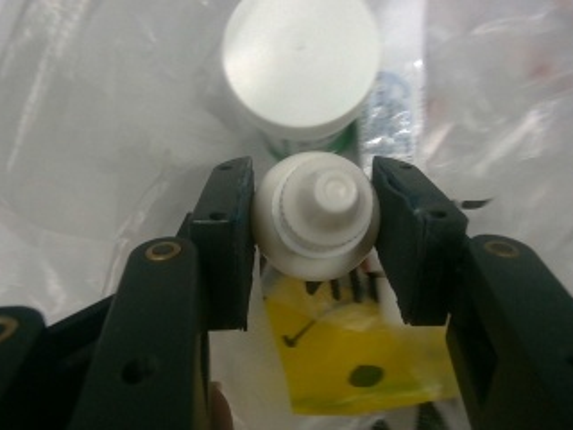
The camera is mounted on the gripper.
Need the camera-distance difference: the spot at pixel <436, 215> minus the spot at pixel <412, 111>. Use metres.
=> -0.064
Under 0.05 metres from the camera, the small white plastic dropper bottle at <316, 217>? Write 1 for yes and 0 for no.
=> 0
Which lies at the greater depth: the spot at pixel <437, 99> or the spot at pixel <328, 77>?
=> spot at pixel <437, 99>
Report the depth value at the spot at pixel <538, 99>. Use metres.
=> 0.132
